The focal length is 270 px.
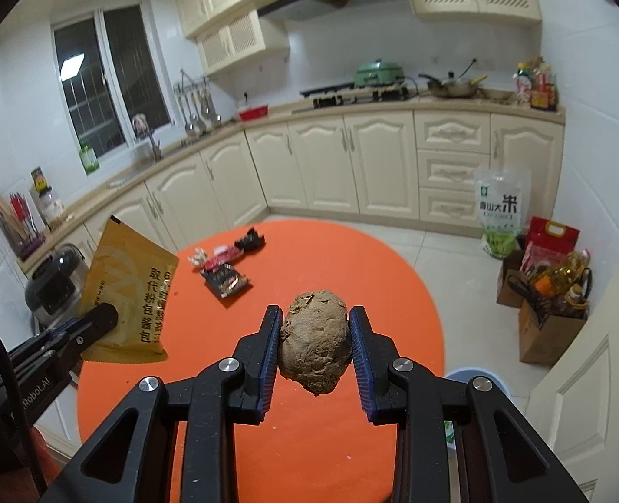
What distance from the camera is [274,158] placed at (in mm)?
1801

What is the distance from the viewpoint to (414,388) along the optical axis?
65mm

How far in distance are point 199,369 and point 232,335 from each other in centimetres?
6.3

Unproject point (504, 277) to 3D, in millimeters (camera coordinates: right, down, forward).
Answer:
(842, 114, 933)

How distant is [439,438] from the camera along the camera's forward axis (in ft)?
0.154

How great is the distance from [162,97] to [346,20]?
1567mm

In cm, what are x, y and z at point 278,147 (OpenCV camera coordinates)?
(-21.3, -70.7, 173.3)

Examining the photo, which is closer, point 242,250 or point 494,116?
point 242,250

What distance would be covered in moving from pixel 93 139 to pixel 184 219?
41.50 inches

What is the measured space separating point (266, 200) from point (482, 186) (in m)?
1.567

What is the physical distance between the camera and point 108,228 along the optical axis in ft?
0.453

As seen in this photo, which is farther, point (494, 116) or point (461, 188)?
point (461, 188)

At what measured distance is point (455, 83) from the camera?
1.079 metres

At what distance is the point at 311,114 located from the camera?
4.802ft

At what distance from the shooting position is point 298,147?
1.646 meters

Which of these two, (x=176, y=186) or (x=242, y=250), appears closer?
(x=242, y=250)

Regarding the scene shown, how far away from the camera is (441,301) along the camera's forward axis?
3.700ft

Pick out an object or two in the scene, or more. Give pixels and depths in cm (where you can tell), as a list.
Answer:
- brown crumpled paper ball [315, 341]: 10.0 cm
- table [338, 424]: 20.4 cm
- black cooker [54, 285]
- white door [611, 380]
- rice bag [501, 211]: 108.6 cm
